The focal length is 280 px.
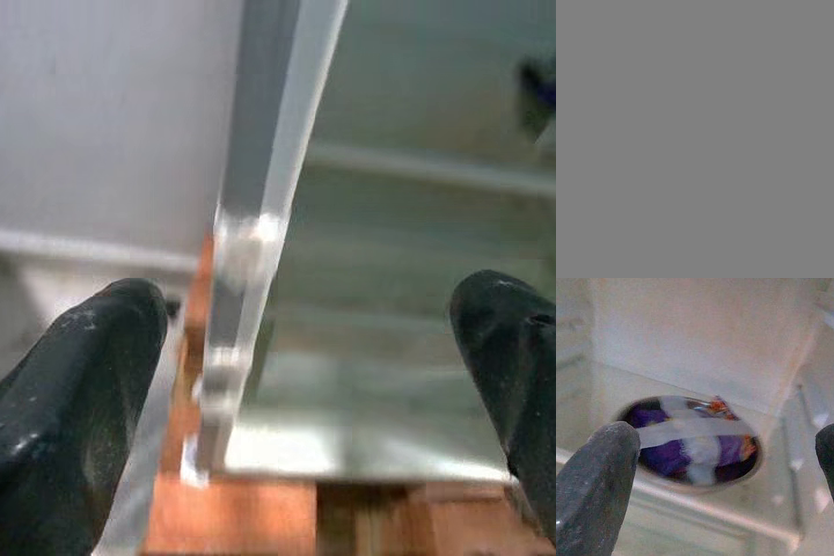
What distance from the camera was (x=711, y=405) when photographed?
335 millimetres

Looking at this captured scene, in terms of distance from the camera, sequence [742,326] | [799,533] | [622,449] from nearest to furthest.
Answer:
[622,449] < [799,533] < [742,326]

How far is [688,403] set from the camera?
32.7cm

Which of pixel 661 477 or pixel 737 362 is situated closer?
pixel 661 477

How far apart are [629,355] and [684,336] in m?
0.11

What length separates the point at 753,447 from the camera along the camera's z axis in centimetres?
29.0

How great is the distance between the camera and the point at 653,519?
0.47 meters

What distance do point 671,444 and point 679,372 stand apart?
23.2cm

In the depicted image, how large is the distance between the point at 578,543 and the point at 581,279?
455 millimetres

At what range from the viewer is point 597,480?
66 mm

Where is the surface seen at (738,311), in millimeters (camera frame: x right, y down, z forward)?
(64, -156, 407)

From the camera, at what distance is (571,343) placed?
17.47 inches

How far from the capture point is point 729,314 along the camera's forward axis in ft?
1.35

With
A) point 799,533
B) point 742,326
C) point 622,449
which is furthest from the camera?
point 742,326

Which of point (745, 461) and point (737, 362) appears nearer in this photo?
point (745, 461)

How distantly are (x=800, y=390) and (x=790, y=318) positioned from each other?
10.7cm

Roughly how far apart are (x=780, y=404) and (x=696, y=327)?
0.603ft

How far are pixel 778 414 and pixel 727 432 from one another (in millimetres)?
199

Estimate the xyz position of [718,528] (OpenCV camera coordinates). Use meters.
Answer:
(0.040, 0.191, 0.470)

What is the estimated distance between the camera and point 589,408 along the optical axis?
20.94 inches

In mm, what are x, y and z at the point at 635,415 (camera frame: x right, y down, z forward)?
(-65, -1, 304)

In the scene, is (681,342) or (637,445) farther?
(681,342)

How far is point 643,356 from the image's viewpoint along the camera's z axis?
1.582 ft
